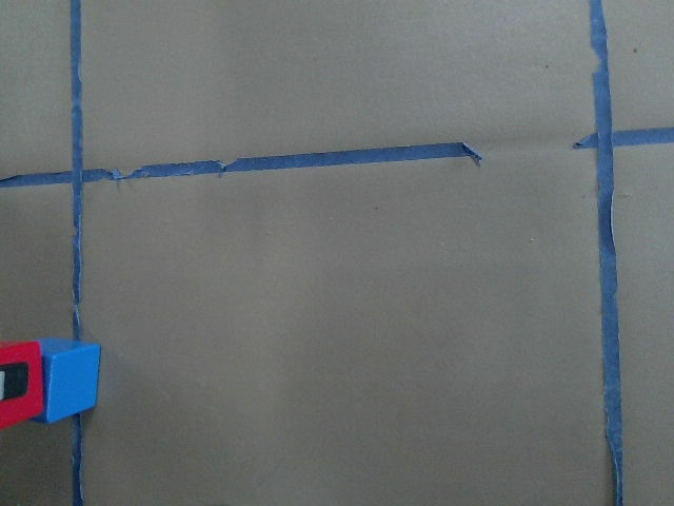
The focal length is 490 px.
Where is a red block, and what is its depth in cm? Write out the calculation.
Pixel: (22, 400)
Endpoints: (22, 343), (22, 421)
Apparent size = 421 - 343 = 78 px
Actual size ~ 5.2 cm
Depth = focal length * actual size / apparent size = 490 * 5.2 / 78 = 32.7 cm
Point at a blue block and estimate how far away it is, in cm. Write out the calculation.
Pixel: (71, 361)
Endpoints: (64, 416), (69, 339)
Apparent size = sqrt((69 - 64)**2 + (416 - 339)**2) = 77 px
Actual size ~ 5.7 cm
Depth = focal length * actual size / apparent size = 490 * 5.7 / 77 = 36.3 cm
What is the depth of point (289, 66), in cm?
36.3
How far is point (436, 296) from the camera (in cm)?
33.6
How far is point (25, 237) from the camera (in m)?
0.41
